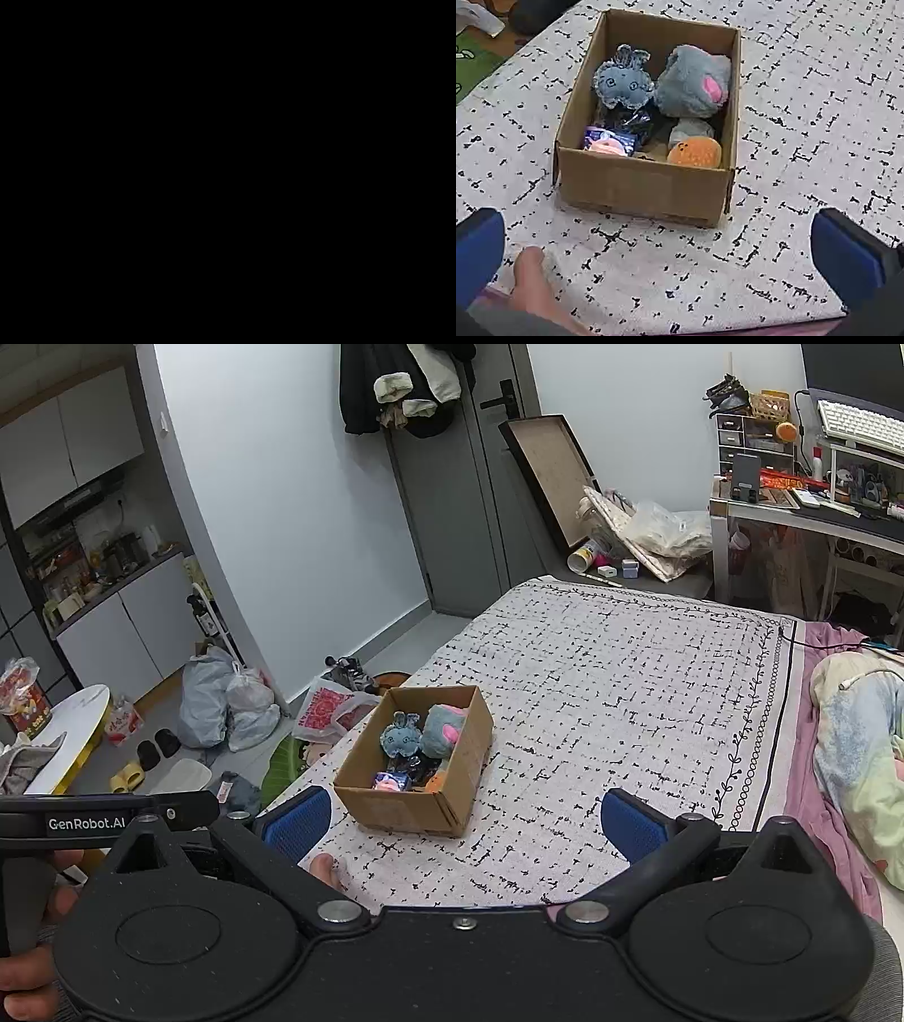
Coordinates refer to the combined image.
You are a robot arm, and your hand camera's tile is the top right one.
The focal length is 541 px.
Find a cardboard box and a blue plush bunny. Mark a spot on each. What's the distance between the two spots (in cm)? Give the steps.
Cardboard box: at (644, 182), depth ≈ 46.5 cm
Blue plush bunny: at (622, 77), depth ≈ 56.4 cm
Difference across the image ≈ 9.7 cm
Depth difference = 56.4 - 46.5 = 9.9 cm
Straight-line distance = √(difference across the image² + depth difference²) = √(9.7² + 9.9²) = 13.9 cm
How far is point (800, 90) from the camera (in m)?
0.66
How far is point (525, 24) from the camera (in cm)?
136.9
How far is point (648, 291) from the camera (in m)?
0.45
